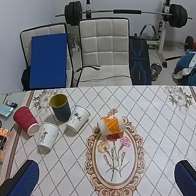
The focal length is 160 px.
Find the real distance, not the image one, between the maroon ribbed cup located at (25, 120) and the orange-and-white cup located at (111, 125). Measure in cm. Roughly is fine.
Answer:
It comes to 35 cm.
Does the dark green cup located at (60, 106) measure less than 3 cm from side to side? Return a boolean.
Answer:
False
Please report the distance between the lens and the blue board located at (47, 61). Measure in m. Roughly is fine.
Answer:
It's about 1.16 m away.
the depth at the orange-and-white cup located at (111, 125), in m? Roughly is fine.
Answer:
Roughly 0.58 m from the viewpoint.
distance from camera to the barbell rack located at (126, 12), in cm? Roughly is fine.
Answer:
It's roughly 171 cm from the lens.
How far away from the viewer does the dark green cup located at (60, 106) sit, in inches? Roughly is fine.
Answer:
Roughly 23 in from the viewpoint.
